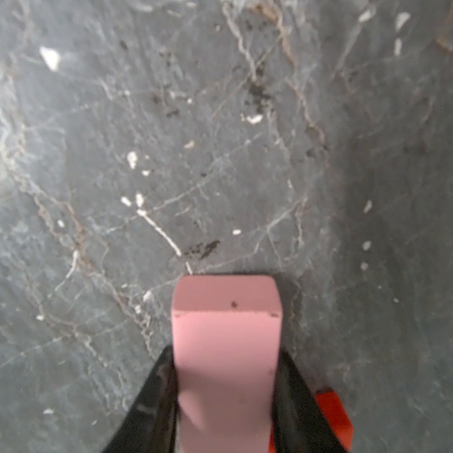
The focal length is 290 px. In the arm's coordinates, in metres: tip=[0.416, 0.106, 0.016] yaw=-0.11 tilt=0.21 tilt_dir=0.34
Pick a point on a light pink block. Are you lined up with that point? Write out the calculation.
Light pink block: at (227, 311)
Where the gripper would land: (229, 361)
Offset right in the picture ~ -0.003 m
Offset up in the picture ~ 0.028 m
Picture right, in the arm's axes = (cos(yaw), sin(yaw)) = (cos(-0.11), sin(-0.11)) = (0.994, -0.110)
Picture up, in the arm's axes = (-sin(yaw), cos(yaw)) = (0.110, 0.994)
Move = offset right * picture right + offset up * picture up = -0.003 * (0.994, -0.110) + 0.028 * (0.110, 0.994) = (0.000, 0.028) m
New position = tip + move = (0.416, 0.106) + (0.000, 0.028) = (0.416, 0.134) m
Length of the move = sqrt(0.000**2 + 0.028**2) = 0.028 m
Lined up (within 0.02 m)? 0.028 >= 0.02, so no
